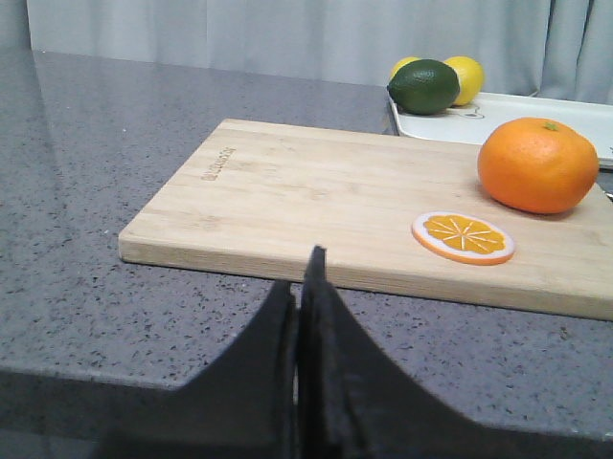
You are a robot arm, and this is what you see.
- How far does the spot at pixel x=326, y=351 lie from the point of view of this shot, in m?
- 0.085 m
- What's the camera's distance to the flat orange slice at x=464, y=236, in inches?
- 11.0 in
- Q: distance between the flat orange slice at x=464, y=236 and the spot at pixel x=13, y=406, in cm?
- 23.9 cm
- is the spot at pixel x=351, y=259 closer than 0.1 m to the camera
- no
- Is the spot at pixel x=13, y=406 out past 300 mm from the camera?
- no
